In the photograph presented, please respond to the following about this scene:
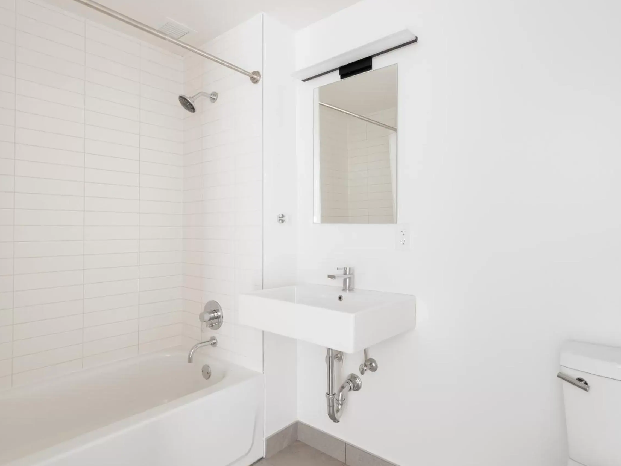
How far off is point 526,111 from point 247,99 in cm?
139

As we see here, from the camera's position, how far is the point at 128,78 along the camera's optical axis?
7.69 feet

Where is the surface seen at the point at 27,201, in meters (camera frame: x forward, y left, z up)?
(1.93, 1.49, 0.16)

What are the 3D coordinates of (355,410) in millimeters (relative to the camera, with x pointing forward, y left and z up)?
(2087, -233, -941)

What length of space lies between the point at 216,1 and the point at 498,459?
8.24 feet

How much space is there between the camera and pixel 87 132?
216 centimetres

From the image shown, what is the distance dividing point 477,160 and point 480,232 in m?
0.31

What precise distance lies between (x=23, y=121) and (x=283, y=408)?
2.10m

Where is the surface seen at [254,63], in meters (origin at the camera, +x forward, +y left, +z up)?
(2.16, 0.32, 0.96)

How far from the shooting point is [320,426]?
2.24 meters

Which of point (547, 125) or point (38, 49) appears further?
point (38, 49)

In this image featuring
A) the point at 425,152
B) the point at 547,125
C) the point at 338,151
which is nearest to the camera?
the point at 547,125

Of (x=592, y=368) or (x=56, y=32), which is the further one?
(x=56, y=32)

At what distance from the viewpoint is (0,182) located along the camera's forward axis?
183 cm

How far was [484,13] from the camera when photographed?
5.48 ft

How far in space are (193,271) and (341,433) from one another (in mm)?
1326

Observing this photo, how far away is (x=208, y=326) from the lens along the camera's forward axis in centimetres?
233

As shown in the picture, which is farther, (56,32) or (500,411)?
(56,32)

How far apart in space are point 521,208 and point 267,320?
3.87 ft

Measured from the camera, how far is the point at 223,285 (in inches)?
91.1

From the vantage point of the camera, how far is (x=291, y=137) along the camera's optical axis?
7.60 feet

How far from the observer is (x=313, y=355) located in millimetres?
2259

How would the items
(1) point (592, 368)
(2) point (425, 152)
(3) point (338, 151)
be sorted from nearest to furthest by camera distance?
(1) point (592, 368)
(2) point (425, 152)
(3) point (338, 151)
